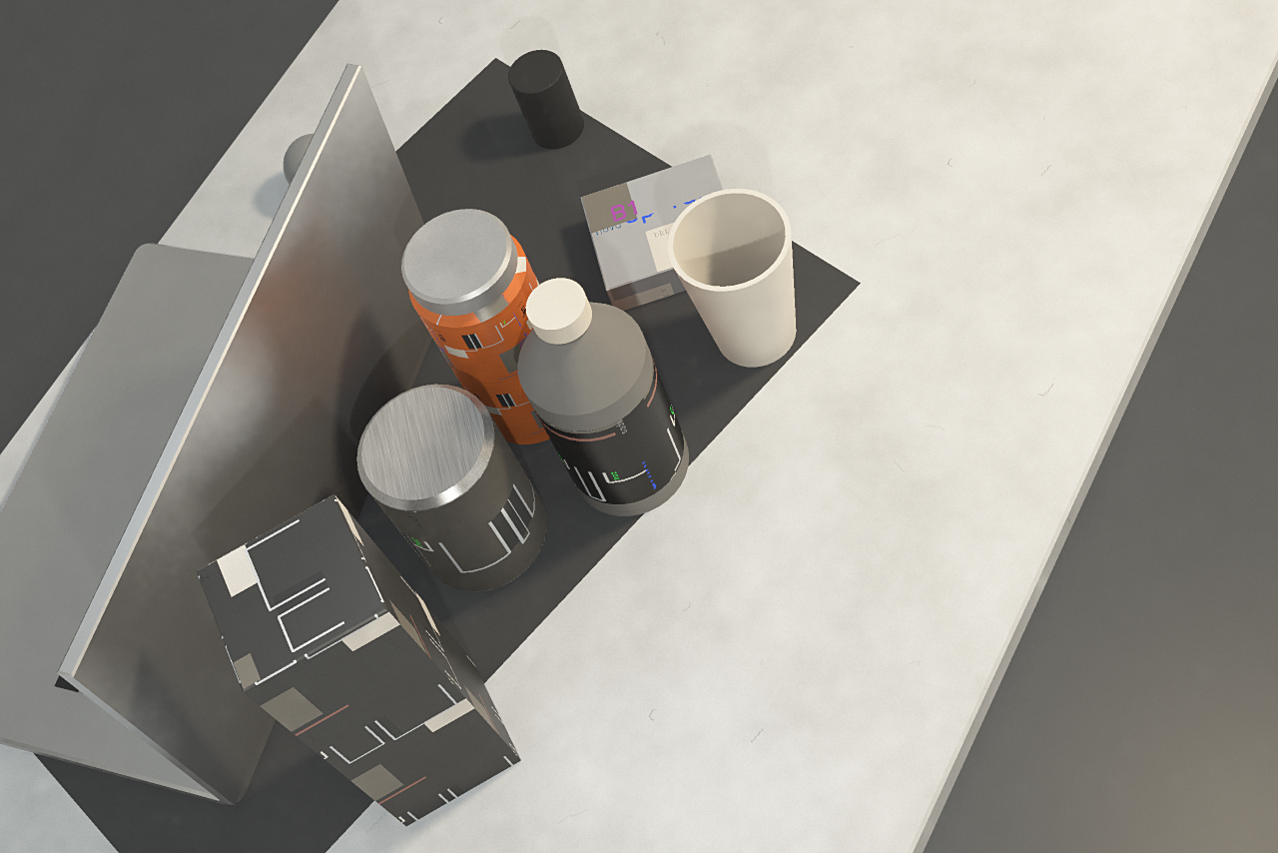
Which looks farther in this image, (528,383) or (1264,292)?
(1264,292)

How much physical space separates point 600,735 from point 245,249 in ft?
1.41

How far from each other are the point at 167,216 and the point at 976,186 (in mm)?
1274

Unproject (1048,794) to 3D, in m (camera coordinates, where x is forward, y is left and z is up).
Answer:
(1.404, -0.355, -0.319)

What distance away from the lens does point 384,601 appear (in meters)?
0.69

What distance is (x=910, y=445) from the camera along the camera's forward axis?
35.15 inches

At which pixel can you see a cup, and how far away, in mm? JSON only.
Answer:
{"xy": [733, 256], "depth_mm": 926}

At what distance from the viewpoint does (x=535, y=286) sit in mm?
859

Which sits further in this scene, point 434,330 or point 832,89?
point 832,89

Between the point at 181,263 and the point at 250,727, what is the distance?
0.34 m

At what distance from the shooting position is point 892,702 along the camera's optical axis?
0.82 meters

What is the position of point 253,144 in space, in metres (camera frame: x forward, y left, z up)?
(1.117, 0.266, 0.194)

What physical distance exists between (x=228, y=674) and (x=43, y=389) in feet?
3.85

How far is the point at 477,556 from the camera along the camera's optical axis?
2.842ft

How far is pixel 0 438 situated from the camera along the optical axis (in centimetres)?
185.7

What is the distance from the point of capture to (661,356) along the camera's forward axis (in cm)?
95.7

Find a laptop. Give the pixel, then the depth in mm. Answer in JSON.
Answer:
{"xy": [215, 470], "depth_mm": 766}

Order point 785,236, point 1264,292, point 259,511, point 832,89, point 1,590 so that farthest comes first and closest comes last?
point 1264,292
point 832,89
point 1,590
point 785,236
point 259,511

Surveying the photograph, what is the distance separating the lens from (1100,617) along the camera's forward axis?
1.47m
